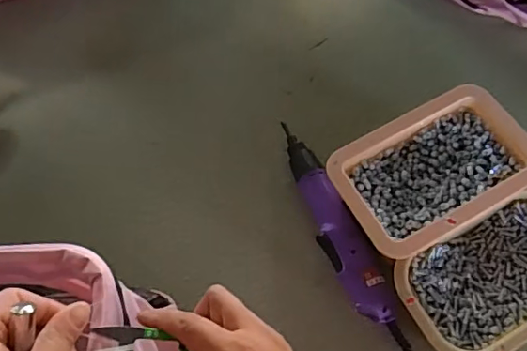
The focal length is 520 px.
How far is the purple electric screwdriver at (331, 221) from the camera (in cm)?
61.3
